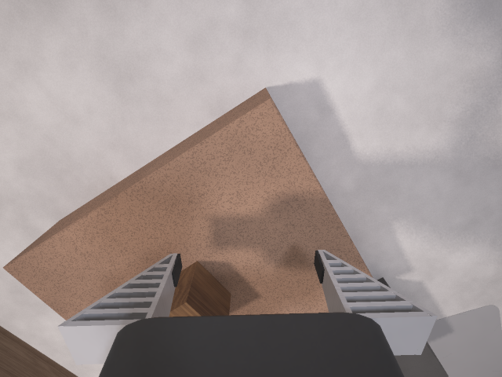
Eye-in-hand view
How should I move, left or right, to get my gripper in line with the box seen at (x=204, y=216)?
Left
How far away is the surface at (x=183, y=27) from the hand's fingertips in cm?
Around 15.5 centimeters
How should the jaws travel relative to themselves to get to the surface at (x=321, y=113) in cm?
Right by 5.6 centimeters, up by 5.3 centimeters, forward by 9.6 centimeters
Say whether the arm needs to shift left or right to align with the surface at (x=490, y=231).
Right
After a 7 centimeters push forward along its pointing axis, is the end effector still shy of the box seen at (x=204, y=216)? (yes/no)
No
